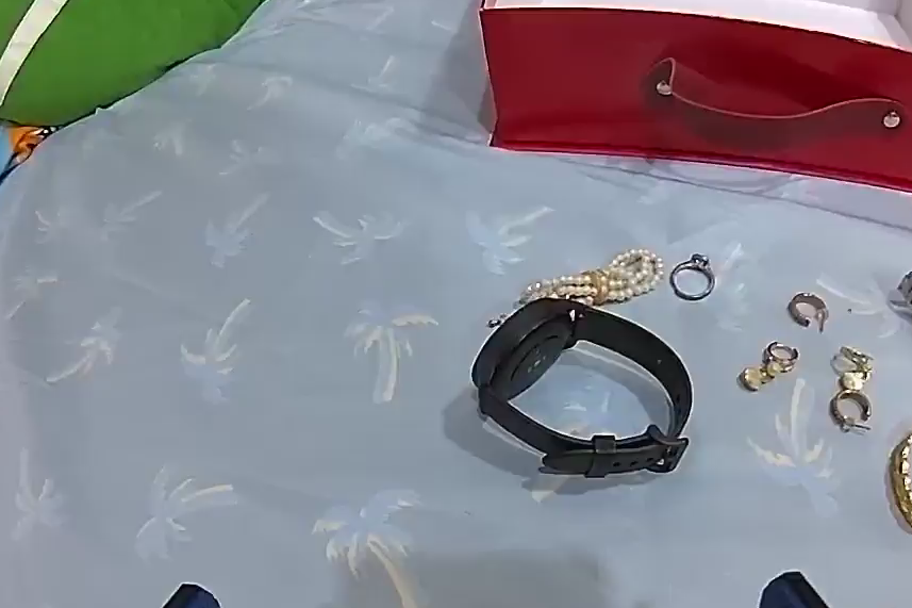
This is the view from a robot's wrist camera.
The physical width of the black watch comes out to 8.4 cm.
The estimated depth of the red box from the camera is 28.0 cm.
The direct distance between the red box at (642, 19) and the black watch at (541, 331) works out to 17.6 cm.
